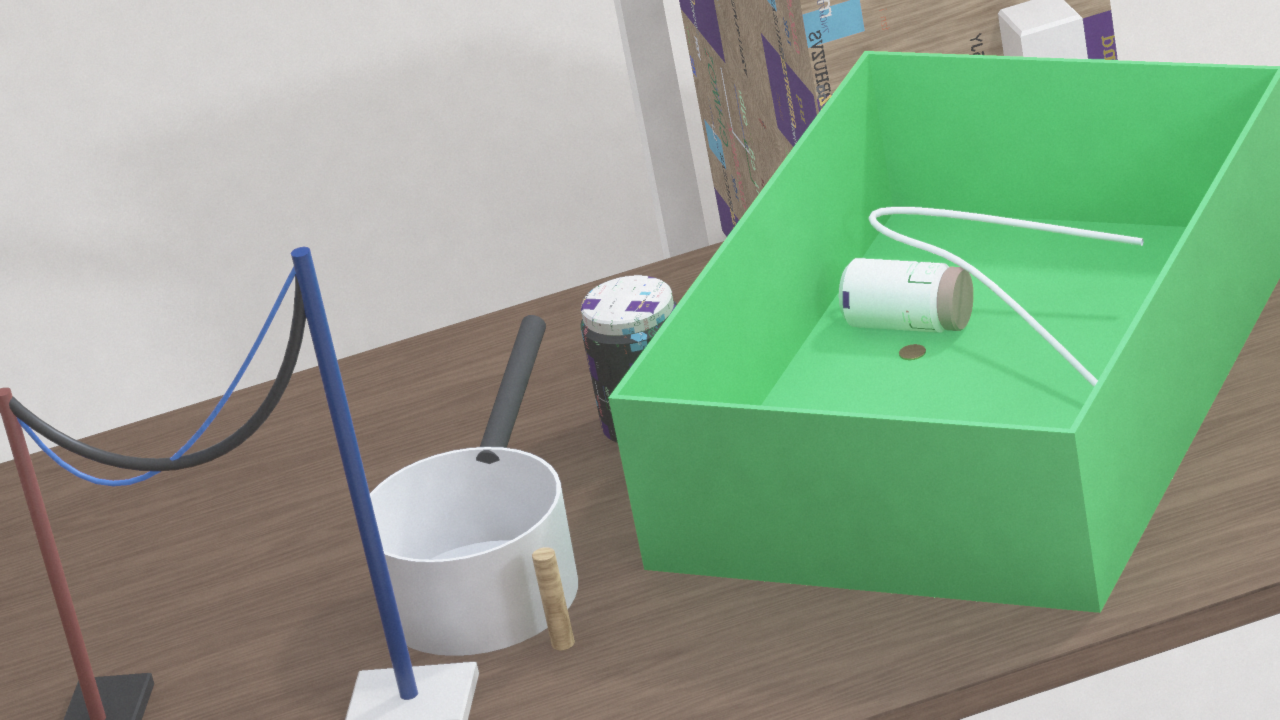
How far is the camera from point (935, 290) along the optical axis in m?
3.756

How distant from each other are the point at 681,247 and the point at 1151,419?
6.158ft

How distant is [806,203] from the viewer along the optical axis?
12.474 feet

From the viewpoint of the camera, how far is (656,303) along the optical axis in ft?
12.027

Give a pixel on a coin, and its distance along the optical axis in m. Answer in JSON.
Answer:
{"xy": [912, 352], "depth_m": 3.767}

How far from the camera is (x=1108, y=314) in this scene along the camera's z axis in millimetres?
3768

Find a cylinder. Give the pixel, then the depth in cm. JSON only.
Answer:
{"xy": [553, 598], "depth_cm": 344.3}

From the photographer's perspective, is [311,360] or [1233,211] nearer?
[1233,211]

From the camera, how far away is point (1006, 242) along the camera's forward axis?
12.826 feet

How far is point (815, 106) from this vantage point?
15.824ft

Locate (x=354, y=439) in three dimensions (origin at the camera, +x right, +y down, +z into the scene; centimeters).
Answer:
(-22.1, 6.2, 329.9)

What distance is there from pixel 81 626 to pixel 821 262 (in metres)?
0.745

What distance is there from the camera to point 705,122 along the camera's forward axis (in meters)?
5.422

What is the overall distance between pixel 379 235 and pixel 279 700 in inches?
88.68

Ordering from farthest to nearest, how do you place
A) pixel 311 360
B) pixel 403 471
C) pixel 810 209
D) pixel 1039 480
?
pixel 311 360 → pixel 810 209 → pixel 403 471 → pixel 1039 480

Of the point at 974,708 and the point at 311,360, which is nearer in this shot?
the point at 974,708

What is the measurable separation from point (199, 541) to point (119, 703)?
0.259m

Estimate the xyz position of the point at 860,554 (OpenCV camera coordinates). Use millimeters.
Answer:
(179, 158, 3449)

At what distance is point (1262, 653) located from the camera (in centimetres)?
453.0
